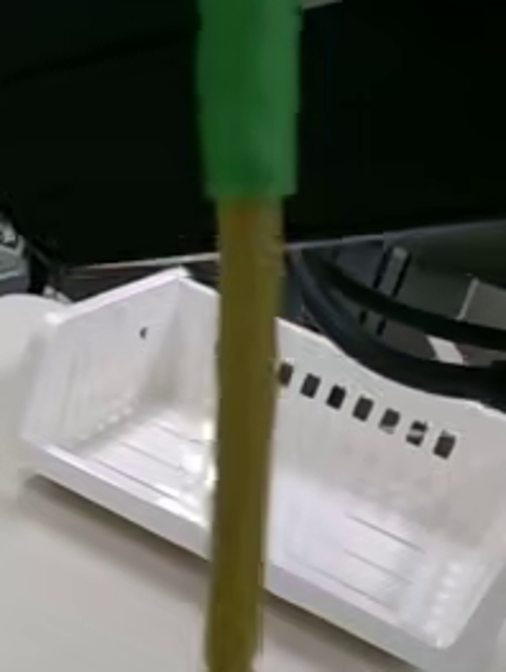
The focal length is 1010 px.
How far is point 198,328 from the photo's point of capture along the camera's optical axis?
913 mm

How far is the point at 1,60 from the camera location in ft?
0.326

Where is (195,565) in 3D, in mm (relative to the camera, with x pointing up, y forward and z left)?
(-160, 687, 40)

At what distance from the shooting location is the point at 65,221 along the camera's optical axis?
0.337 ft

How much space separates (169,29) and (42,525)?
0.616 m

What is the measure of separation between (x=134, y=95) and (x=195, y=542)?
596 millimetres

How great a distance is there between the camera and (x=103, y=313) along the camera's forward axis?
781 mm

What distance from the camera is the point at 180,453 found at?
32.92 inches

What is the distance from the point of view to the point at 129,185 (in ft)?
0.324

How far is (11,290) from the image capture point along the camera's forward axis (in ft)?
7.991

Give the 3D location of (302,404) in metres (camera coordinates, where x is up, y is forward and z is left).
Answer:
(-0.062, 0.894, -0.042)

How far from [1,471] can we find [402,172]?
671 millimetres

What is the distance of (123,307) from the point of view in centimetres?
81.3

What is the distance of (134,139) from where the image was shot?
0.097m

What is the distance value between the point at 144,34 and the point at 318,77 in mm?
17

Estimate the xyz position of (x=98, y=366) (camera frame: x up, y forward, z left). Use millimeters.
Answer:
(-25, 795, 124)

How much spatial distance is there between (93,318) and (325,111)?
0.686 metres
